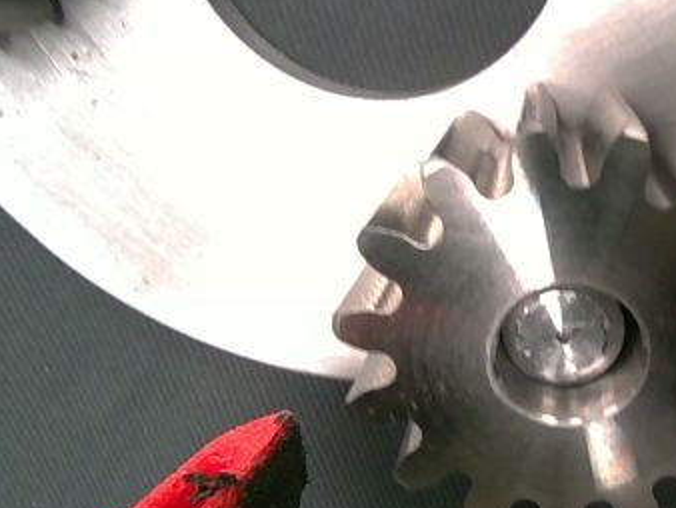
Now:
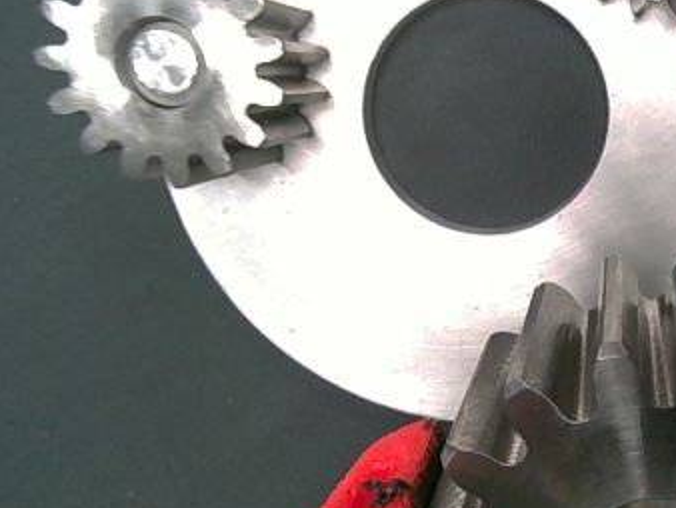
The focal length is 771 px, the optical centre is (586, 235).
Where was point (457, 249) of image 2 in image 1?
[360, 132]
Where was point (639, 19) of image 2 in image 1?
out of view
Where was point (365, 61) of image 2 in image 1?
out of view
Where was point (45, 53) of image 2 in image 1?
out of view
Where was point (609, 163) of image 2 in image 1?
out of view
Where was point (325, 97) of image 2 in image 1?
out of view
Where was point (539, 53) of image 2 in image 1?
out of view
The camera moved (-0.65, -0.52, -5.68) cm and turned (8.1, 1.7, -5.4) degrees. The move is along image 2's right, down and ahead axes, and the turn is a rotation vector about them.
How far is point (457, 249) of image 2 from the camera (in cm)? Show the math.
In image 1: (360, 132)
Lens distortion: small
Corrected for the turn = (360, 132) rotated by (-8.1, -1.7, 5.4) degrees = (343, 219)
Shift in x = 343 - 457 = -114 px
Pixels from centre = 343 - 586 = -243 px
Depth = (focal length * move right - pixels from centre * move ahead) / shift = (771 * (-0.65) - (-243) * (-5.68)) / (-114) = (-501.15 - 1380.24) / (-114) = -1881.39 / (-114) = 16.5 cm
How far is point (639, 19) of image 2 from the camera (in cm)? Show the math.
In image 1: out of view, so can't triangulate
Estimated depth: about 15.5 cm
